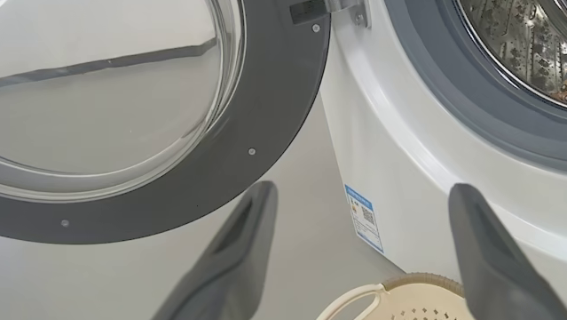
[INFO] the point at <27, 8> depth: 38.8 cm
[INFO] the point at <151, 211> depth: 50.5 cm
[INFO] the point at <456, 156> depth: 43.5 cm
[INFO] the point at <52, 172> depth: 46.5 cm
